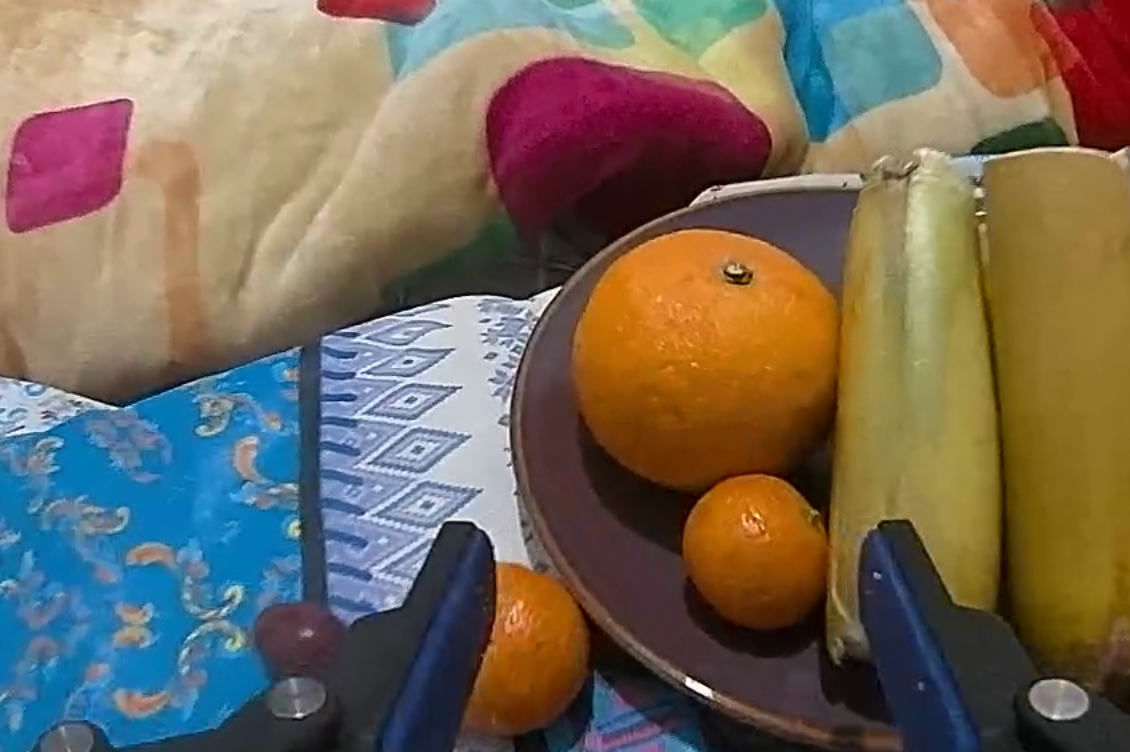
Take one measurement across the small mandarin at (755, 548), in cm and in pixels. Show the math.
Actual size ≈ 3.3 cm
Endpoints: (755, 474), (755, 631)
Size in pixels = 631 − 474 = 157 px
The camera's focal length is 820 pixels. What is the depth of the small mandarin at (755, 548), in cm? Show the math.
Depth = focal length × actual size ÷ size in pixels = 820 × 3.3 ÷ 157 = 17.2 cm
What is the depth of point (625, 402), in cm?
17.7
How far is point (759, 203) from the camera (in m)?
0.276
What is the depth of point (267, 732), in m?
0.067
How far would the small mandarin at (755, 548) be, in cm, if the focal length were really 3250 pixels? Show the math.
Depth = focal length × actual size ÷ size in pixels = 3250 × 3.3 ÷ 157 = 68.3 cm
